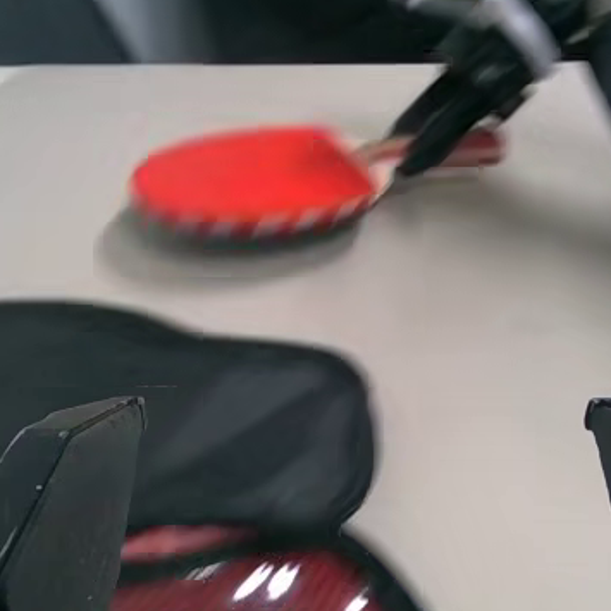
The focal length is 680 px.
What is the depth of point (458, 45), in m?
0.412
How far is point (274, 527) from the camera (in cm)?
24.5
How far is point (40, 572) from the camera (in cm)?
6.5
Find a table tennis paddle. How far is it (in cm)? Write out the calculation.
Pixel: (222, 203)
Endpoints: (129, 182), (391, 182)
Apparent size = 391 − 129 = 262 px
Real size ≈ 16.8 cm
Depth = focal length × real size ÷ apparent size = 680 × 16.8 ÷ 262 = 43.6 cm
